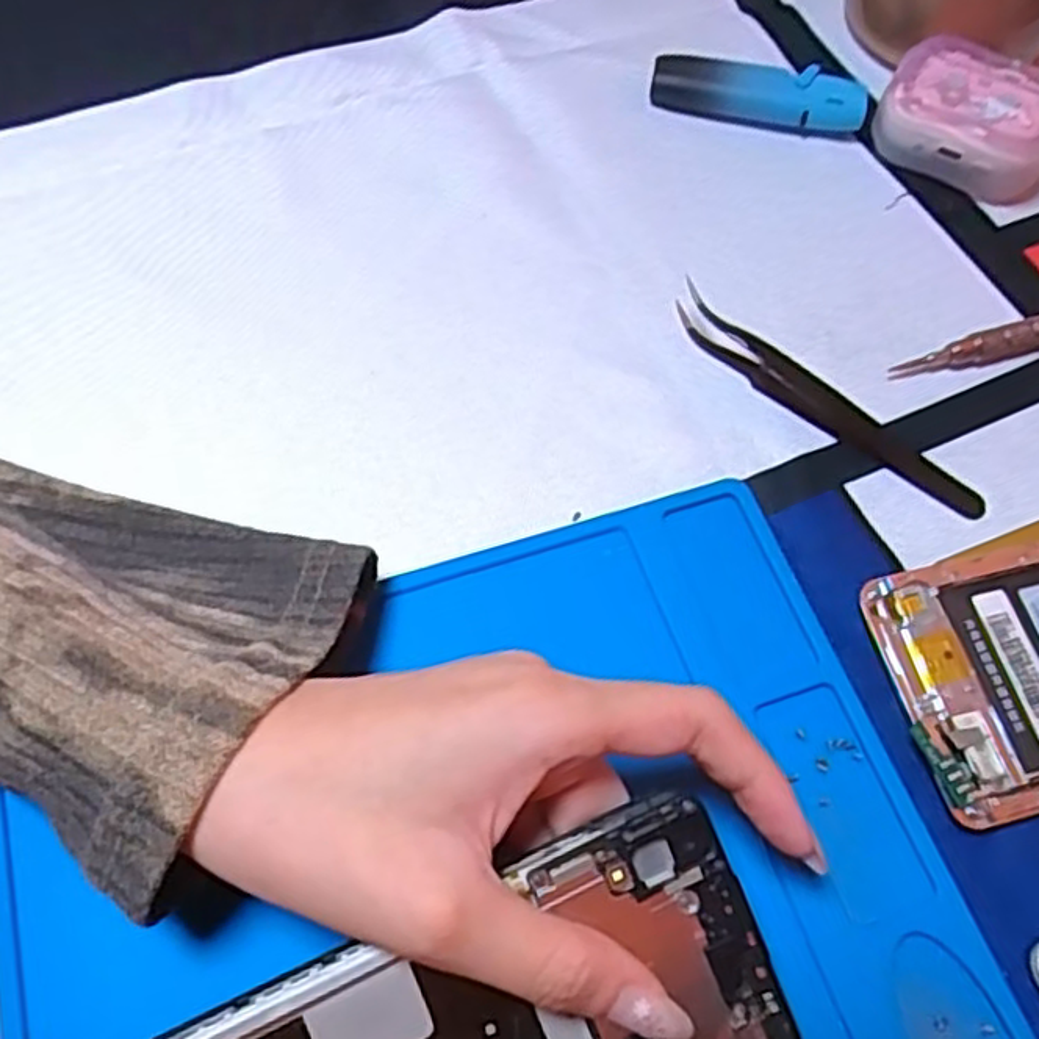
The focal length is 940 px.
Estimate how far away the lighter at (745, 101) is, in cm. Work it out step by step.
Edge pixels: (650, 85), (868, 106)
Physical span across the line of sight: about 8.6 cm
Span in the image = sqrt((868 - 650)^2 + (106 - 85)^2) = 219 px
Distance from the camera = focal length * physical span / span in the image = 940 * 8.6 / 219 = 36.9 cm
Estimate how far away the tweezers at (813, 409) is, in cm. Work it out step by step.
Edge pixels: (678, 301), (971, 519)
Physical span across the line of sight: about 11.8 cm
Span in the image = sqrt((971 - 678)^2 + (519 - 301)^2) = 365 px
Distance from the camera = focal length * physical span / span in the image = 940 * 11.8 / 365 = 30.4 cm
